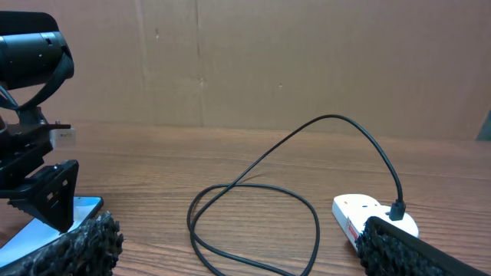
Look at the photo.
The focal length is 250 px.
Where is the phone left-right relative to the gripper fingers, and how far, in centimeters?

Compared with the fingertips, the phone sits off to the side by 26 cm to the left.

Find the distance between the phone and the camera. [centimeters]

The range from the camera to the phone is 31 cm.

